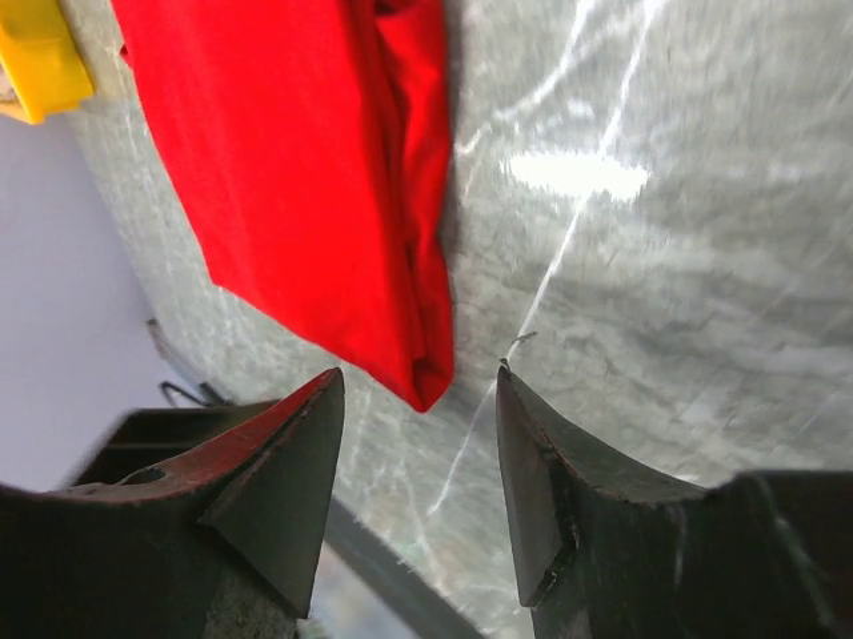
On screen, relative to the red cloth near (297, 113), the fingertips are lower.
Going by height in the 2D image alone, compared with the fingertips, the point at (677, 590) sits lower.
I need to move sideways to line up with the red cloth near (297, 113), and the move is 5.4 centimetres to the left.
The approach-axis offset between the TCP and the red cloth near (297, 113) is 12.3 centimetres.
